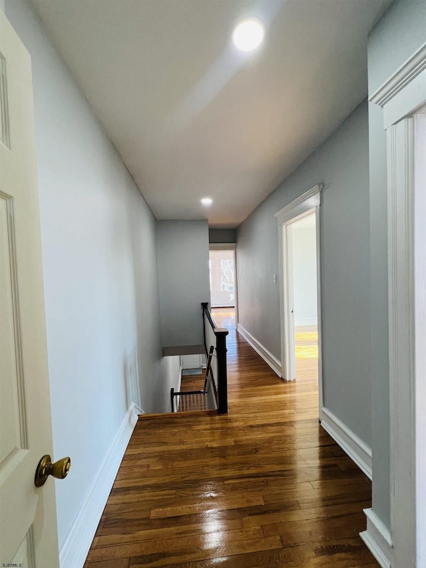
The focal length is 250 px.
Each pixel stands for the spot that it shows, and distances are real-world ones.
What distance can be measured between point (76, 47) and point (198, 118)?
0.78 meters

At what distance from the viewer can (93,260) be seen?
4.91 ft

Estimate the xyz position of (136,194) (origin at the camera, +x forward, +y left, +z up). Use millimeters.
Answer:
(3033, 939, 1099)

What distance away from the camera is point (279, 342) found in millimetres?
3432

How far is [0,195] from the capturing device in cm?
54

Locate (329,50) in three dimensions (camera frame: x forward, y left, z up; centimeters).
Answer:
(122, -58, 116)

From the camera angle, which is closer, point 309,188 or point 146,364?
point 309,188

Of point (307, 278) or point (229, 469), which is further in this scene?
point (307, 278)

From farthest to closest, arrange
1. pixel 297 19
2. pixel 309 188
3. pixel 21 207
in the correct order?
pixel 309 188, pixel 297 19, pixel 21 207

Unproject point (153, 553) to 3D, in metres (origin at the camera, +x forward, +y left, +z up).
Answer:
(1.21, 0.29, -1.32)

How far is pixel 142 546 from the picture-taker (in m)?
1.24

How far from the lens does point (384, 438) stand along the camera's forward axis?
45.8 inches

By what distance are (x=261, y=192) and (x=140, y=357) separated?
8.99ft

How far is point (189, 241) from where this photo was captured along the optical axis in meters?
5.14

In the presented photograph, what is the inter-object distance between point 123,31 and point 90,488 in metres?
2.25

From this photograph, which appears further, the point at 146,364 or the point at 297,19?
the point at 146,364

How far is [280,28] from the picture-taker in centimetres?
109

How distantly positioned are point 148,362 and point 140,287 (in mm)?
1086

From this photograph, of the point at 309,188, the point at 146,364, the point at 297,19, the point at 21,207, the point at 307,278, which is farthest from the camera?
the point at 307,278

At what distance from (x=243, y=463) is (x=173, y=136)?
99.6 inches

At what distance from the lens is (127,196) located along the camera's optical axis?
2.51 meters

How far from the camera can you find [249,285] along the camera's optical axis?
16.7ft

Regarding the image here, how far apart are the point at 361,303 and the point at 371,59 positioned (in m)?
1.35
